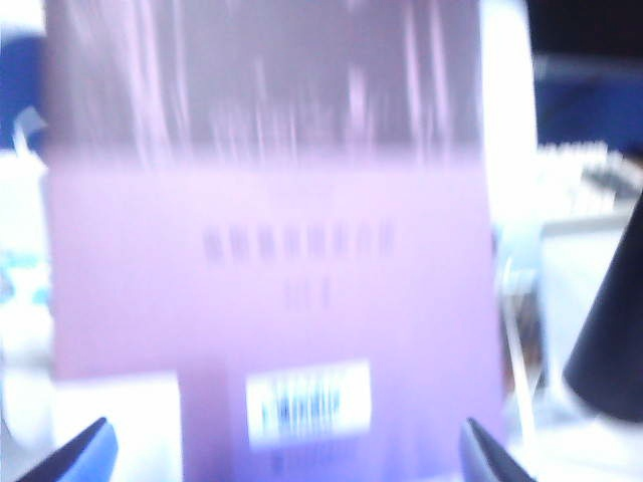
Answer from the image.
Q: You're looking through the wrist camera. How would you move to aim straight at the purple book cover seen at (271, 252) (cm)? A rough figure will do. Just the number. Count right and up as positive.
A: [-1, 0]
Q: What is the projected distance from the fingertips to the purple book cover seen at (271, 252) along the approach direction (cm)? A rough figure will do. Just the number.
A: 6
